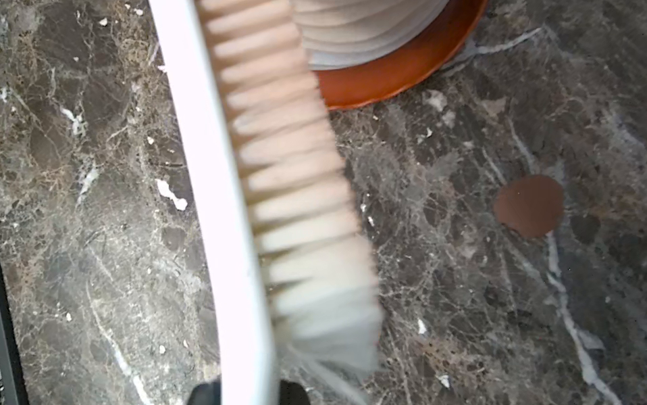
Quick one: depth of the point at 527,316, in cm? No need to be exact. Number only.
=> 30
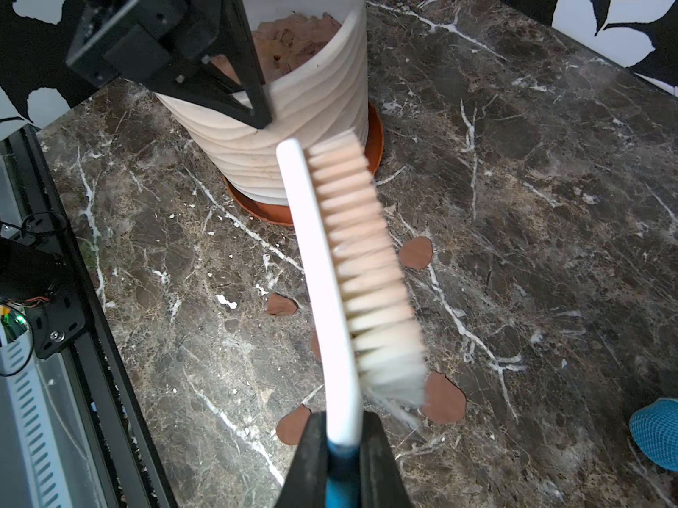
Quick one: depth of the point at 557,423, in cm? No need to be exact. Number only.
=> 26
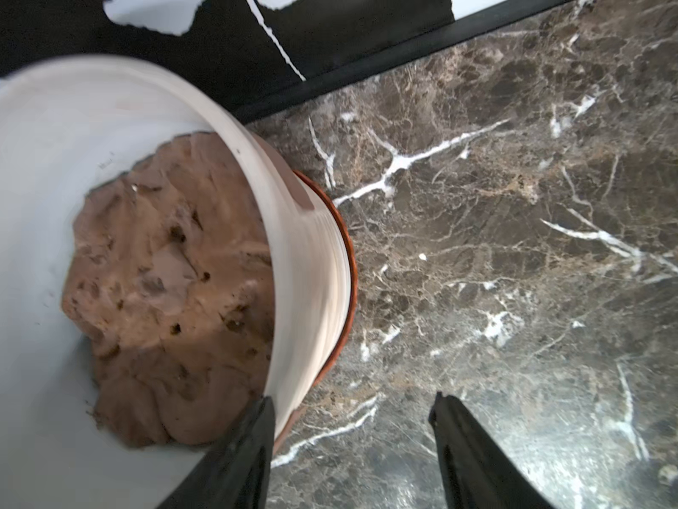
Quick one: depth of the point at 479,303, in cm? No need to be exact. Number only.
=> 25
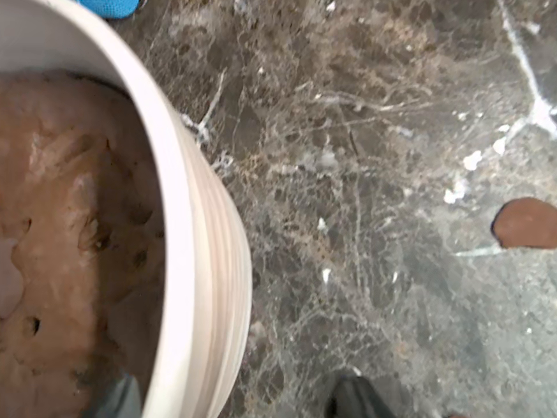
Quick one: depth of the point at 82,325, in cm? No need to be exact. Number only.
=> 17
